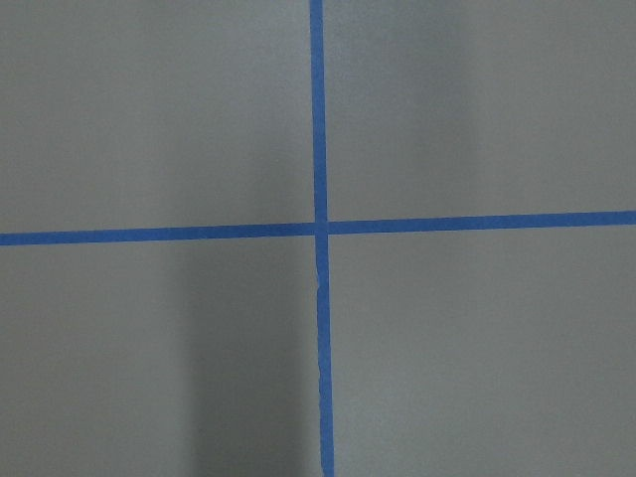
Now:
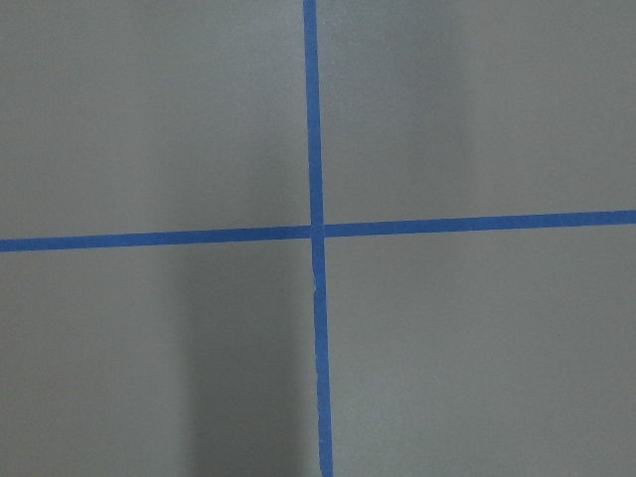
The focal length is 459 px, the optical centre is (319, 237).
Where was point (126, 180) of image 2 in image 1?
[131, 175]
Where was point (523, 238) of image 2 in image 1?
[528, 237]
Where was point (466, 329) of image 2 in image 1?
[470, 328]
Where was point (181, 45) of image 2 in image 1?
[187, 41]
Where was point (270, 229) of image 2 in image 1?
[274, 225]
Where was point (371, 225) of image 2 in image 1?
[375, 222]
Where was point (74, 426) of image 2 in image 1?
[76, 420]
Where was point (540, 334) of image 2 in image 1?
[544, 334]
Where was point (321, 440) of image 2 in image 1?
[322, 438]
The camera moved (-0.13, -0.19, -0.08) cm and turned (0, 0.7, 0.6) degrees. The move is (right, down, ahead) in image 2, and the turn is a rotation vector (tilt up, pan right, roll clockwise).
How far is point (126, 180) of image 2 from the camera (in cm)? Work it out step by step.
In image 1: (131, 175)
Lens distortion: small
With the camera's turn undone = (131, 175) rotated by (0, -0.7, -0.6) degrees = (124, 177)
Shift in y = 177 − 180 = -3 px, too small to triangulate
Estimated depth ≈ 37.0 cm
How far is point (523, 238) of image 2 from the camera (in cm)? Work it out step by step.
In image 1: (528, 237)
Lens distortion: small
With the camera's turn undone = (528, 237) rotated by (0, -0.7, -0.6) degrees = (521, 235)
Shift in y = 235 − 238 = -3 px, too small to triangulate
Estimated depth ≈ 34.9 cm
